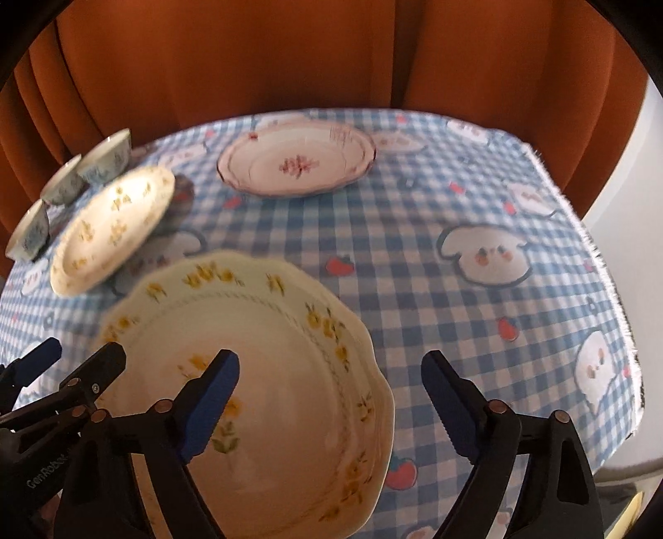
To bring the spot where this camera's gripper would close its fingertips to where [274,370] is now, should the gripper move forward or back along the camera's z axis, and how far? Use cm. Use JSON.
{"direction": "forward", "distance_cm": 2.5}

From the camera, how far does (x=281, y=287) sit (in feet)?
0.54

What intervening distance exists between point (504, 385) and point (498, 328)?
49 mm

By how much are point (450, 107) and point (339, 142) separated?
281mm

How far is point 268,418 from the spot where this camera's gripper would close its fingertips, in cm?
6.2

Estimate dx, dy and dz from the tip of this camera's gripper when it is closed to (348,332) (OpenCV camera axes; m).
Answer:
(0.010, -0.010, 0.013)

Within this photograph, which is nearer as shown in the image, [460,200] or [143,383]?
[143,383]

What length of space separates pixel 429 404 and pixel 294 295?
0.12 meters

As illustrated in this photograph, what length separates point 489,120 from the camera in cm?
37.2

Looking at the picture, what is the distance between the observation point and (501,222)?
24.4 cm

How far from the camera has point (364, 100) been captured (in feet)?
1.19

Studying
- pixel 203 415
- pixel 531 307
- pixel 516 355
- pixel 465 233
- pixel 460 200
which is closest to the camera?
pixel 203 415

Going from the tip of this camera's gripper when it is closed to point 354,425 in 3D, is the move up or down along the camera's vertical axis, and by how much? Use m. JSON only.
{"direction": "down", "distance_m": 0.042}

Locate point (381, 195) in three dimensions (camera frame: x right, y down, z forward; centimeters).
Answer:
(5.6, -9.5, 25.8)

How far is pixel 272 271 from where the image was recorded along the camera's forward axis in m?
0.16

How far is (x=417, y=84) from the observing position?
1.094 ft

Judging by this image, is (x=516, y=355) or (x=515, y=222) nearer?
(x=516, y=355)

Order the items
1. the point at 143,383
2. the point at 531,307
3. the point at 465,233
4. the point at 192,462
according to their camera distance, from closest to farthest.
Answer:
the point at 192,462 < the point at 143,383 < the point at 531,307 < the point at 465,233

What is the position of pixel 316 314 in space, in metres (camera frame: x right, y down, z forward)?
(-0.008, 0.018, 0.154)

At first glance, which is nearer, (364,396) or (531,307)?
(364,396)

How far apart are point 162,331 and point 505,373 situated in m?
0.27

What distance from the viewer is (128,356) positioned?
0.14m

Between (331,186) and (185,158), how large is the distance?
0.28 metres

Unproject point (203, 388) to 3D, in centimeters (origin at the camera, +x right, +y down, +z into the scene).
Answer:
(-4.6, 3.8, 8.0)

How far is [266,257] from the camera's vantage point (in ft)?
0.70

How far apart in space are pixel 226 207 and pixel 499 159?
43.7 cm

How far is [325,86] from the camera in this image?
0.34 m
